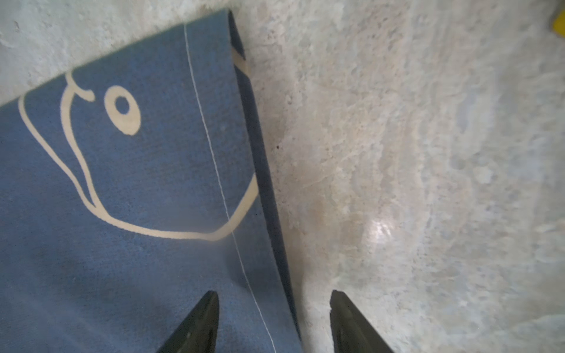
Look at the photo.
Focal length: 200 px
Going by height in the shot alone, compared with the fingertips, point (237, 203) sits higher.
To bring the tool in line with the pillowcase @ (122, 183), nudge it left.
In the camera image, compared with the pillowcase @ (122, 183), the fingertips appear lower.
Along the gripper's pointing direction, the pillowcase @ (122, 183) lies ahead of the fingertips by 3.2 cm.
